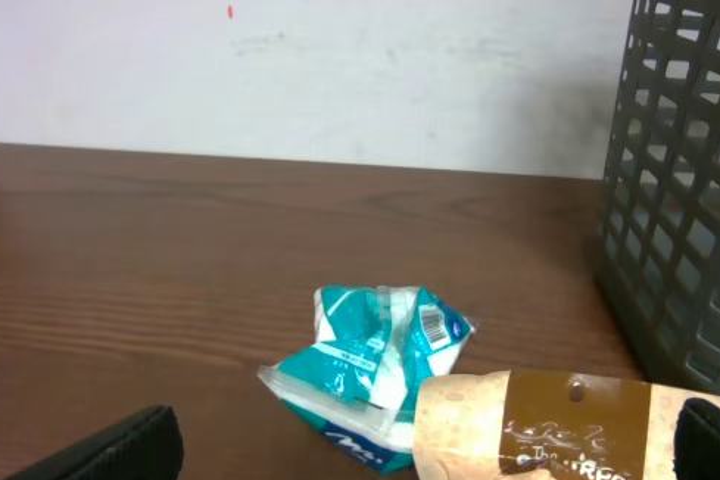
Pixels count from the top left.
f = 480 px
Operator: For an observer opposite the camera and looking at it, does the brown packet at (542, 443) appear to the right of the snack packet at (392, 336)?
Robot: no
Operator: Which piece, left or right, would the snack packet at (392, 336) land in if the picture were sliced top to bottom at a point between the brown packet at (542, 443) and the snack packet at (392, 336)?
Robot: left
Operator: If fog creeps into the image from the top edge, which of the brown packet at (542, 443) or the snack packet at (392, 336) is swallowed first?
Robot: the snack packet
